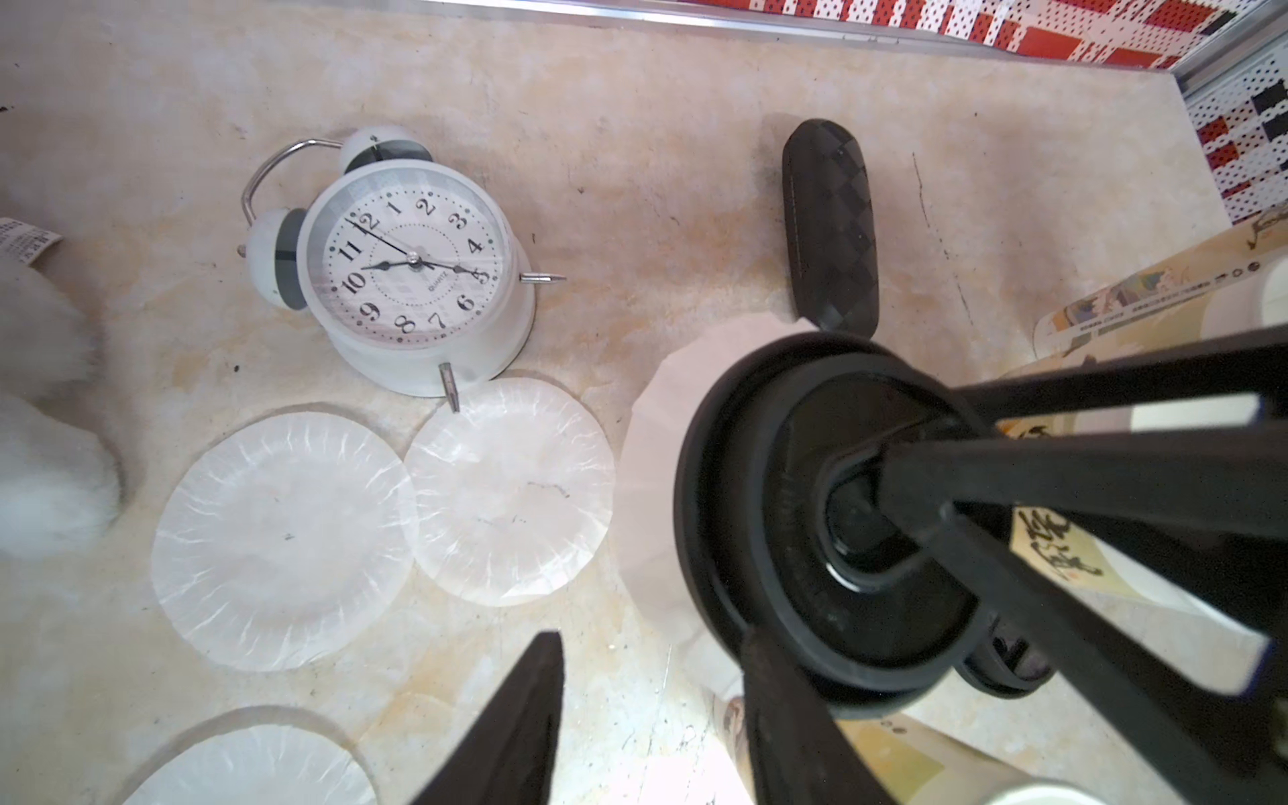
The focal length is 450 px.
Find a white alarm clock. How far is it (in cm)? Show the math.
Location: (400, 258)
Edges: (329, 335), (458, 172)
Apparent size = sqrt((458 - 329)^2 + (335 - 172)^2) = 208 px
Actual size ≈ 10.2 cm
Depth = focal length * actual size / apparent size = 450 * 10.2 / 208 = 22.1 cm
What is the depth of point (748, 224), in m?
0.336
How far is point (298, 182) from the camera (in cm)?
27.6
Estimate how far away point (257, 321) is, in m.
0.256
